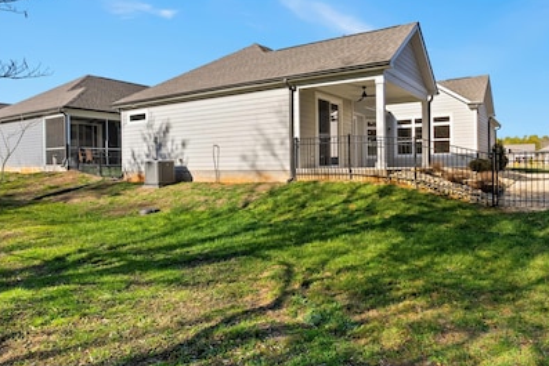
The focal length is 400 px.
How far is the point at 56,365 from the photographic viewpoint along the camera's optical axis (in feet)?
10.8

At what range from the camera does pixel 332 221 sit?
25.5 ft

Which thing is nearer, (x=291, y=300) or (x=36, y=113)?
(x=291, y=300)

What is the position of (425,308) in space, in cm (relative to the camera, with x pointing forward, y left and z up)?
(396, -151, -125)

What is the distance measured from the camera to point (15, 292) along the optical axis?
5.01m

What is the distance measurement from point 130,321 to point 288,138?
8.71 m

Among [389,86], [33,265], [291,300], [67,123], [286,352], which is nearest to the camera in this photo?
[286,352]

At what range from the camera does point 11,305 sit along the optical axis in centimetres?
458

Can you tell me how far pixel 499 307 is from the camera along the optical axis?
12.8 feet

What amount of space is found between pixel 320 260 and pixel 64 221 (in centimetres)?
673

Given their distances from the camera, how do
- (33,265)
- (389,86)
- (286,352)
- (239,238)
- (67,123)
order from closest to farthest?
(286,352)
(33,265)
(239,238)
(389,86)
(67,123)

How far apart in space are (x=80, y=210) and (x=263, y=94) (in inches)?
246

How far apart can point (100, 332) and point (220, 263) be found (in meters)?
2.24

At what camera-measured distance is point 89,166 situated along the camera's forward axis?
2037cm

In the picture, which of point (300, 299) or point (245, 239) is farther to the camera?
point (245, 239)

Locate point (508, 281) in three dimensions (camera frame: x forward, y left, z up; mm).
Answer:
(4583, -2755, -1151)

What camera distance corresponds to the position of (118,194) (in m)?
13.8

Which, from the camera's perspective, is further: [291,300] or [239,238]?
[239,238]

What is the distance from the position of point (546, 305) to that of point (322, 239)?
11.2 feet

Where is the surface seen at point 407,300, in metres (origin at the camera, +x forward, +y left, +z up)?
(4.19, -1.41, -1.23)

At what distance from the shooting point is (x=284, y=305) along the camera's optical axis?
168 inches

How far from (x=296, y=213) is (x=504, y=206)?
14.9ft

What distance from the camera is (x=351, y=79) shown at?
11.2 meters
